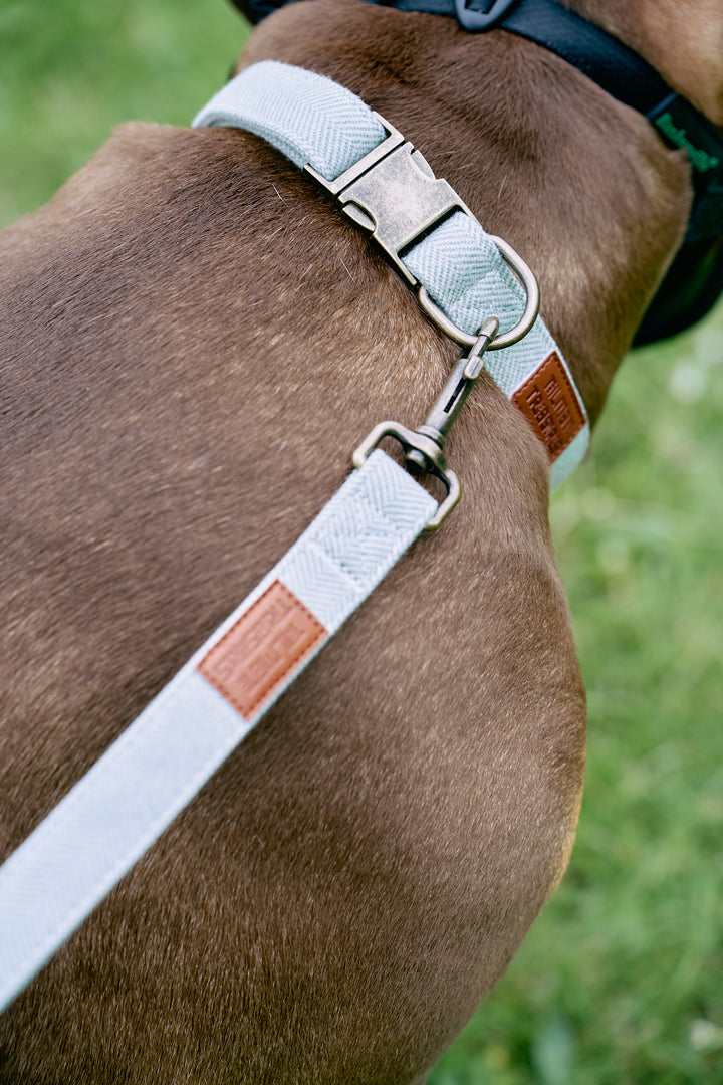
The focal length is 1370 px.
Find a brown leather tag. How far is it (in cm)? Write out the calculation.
Pixel: (261, 649)
Edges: (222, 695), (301, 602)
Span in the image = sqrt((301 - 222)^2 + (695 - 602)^2) = 122 px
Actual span: about 3.5 cm
Depth = focal length * actual span / span in the image = 1370 * 3.5 / 122 = 39.3 cm
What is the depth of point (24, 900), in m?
0.370
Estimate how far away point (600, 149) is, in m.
0.506
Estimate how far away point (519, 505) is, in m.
0.463
